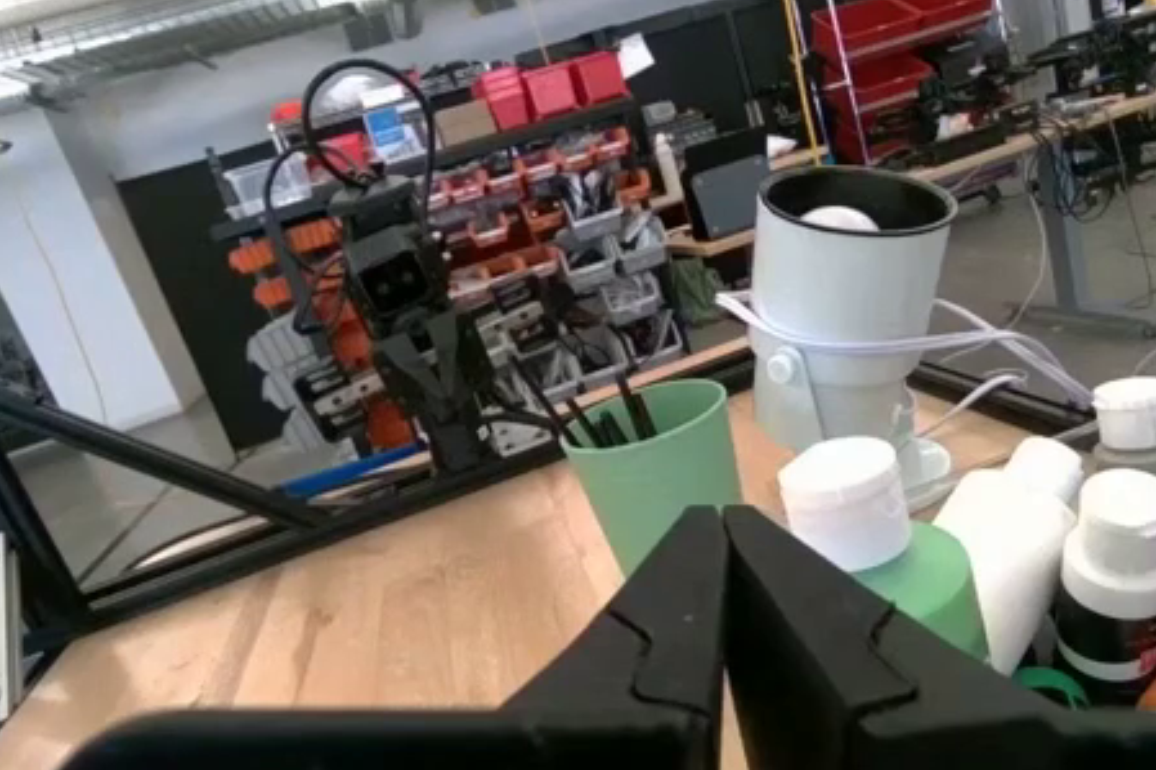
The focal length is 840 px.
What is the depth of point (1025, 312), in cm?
323.6
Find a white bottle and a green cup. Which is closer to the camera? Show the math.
White bottle: pixel (1121, 567), depth ≈ 26.7 cm
Green cup: pixel (668, 472), depth ≈ 38.9 cm
Comparison: 26.7 < 38.9
Closer to the camera: white bottle
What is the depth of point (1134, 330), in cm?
281.1
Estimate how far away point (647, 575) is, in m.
0.08
